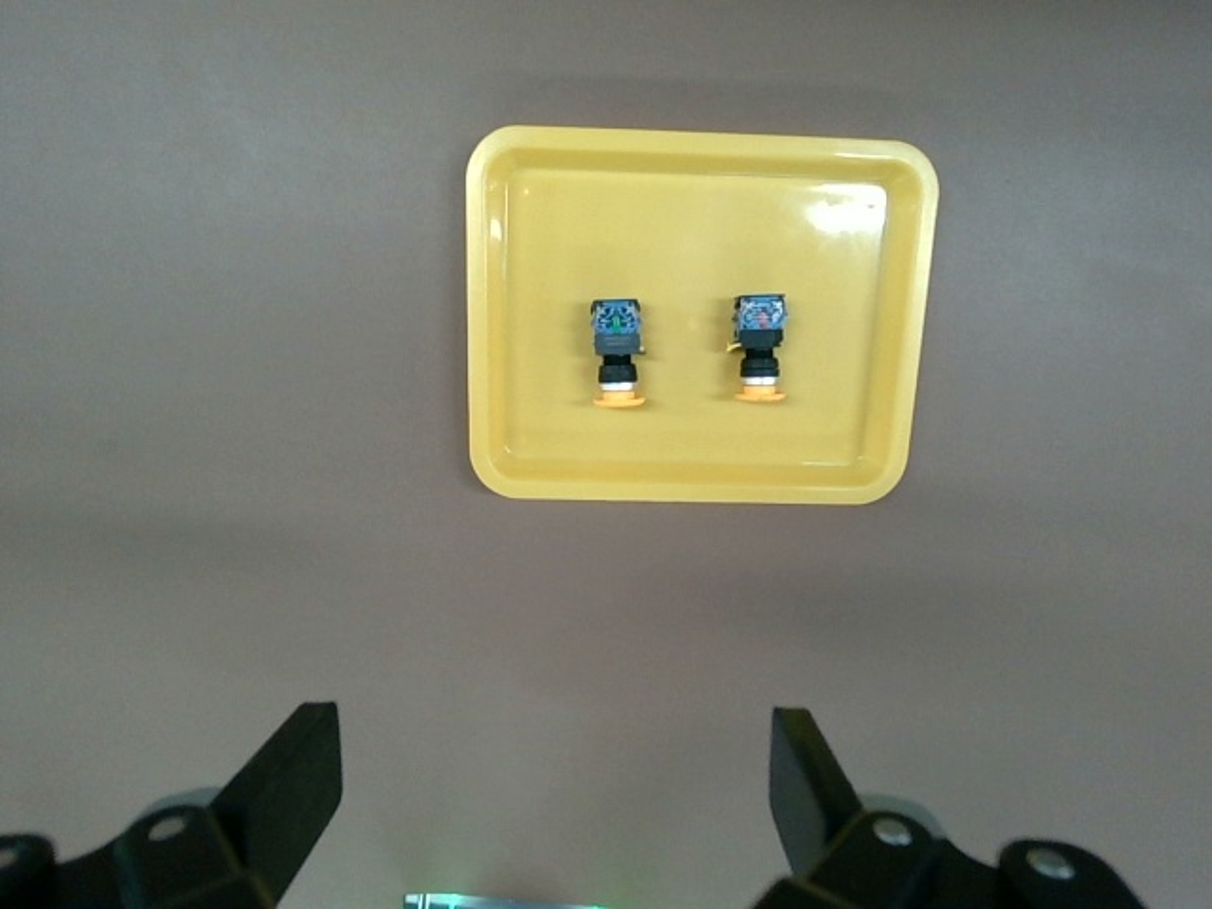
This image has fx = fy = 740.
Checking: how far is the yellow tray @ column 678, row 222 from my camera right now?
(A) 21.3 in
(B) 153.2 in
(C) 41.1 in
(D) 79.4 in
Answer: A
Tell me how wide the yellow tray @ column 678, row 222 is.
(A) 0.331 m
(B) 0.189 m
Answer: A
